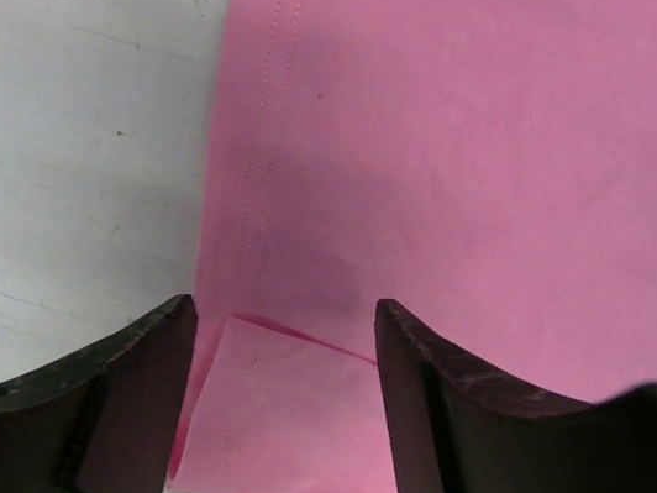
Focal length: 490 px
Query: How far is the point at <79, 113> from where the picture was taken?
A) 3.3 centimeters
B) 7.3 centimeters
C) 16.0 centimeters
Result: C
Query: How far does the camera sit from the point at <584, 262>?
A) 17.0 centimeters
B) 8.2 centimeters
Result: A
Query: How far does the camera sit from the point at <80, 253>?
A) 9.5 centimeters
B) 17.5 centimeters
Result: B
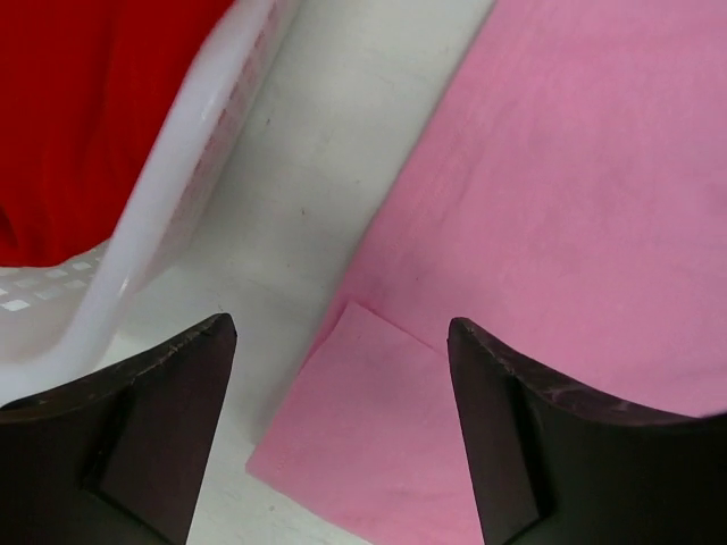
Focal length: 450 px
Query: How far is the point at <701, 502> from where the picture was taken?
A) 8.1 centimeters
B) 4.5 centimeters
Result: B
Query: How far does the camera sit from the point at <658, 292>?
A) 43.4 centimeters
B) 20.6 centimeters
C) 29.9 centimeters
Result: B
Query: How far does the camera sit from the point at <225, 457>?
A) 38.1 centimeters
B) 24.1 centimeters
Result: B
